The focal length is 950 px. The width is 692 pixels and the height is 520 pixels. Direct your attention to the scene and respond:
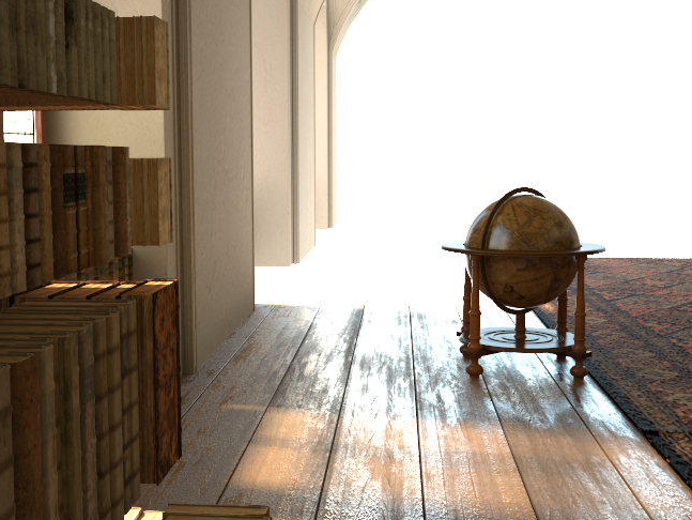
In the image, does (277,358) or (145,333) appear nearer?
(145,333)

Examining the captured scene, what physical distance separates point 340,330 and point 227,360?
1.70 meters

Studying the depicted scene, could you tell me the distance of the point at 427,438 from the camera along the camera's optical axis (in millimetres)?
5744

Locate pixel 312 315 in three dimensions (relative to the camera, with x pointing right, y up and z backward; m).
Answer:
(-0.36, -0.59, -10.22)

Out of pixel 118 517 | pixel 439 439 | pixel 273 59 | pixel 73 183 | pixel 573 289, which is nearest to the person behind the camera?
pixel 73 183

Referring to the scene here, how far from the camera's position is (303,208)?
52.5ft

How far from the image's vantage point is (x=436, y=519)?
4.46m

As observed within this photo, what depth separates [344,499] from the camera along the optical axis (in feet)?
15.4

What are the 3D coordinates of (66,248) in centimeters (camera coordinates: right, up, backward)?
(-63, 3, -212)

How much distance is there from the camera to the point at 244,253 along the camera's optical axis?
987 centimetres

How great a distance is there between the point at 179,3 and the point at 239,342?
3129mm

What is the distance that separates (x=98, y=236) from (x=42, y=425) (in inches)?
20.3

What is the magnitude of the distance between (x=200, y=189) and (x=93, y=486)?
549 centimetres

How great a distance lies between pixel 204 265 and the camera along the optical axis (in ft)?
25.7

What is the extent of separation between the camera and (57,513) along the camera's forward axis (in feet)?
6.76

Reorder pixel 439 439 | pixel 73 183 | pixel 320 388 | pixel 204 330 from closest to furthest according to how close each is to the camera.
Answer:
pixel 73 183 → pixel 439 439 → pixel 320 388 → pixel 204 330

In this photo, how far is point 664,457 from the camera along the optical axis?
539 centimetres

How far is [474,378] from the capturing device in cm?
731

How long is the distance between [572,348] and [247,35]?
4.93 metres

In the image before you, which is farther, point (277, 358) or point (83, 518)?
point (277, 358)

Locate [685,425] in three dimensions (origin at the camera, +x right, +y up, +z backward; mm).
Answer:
(2087, -1019, -5966)

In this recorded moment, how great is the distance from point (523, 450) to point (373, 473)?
965 mm
